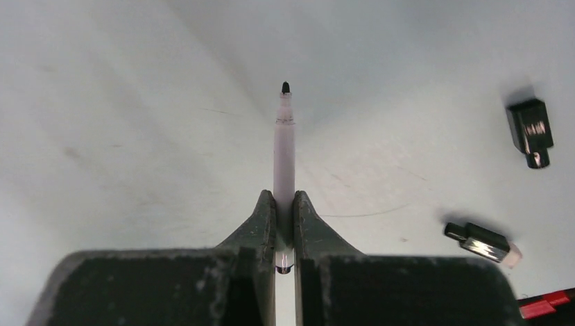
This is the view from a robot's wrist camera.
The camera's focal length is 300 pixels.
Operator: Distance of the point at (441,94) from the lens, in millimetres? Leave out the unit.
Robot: 155
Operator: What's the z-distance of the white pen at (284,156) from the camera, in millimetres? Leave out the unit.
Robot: 120
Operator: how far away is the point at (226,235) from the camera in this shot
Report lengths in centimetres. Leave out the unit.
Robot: 24.4
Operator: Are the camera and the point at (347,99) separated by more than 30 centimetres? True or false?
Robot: false
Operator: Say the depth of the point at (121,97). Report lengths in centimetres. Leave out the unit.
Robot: 22.0
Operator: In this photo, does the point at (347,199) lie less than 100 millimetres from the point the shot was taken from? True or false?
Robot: false
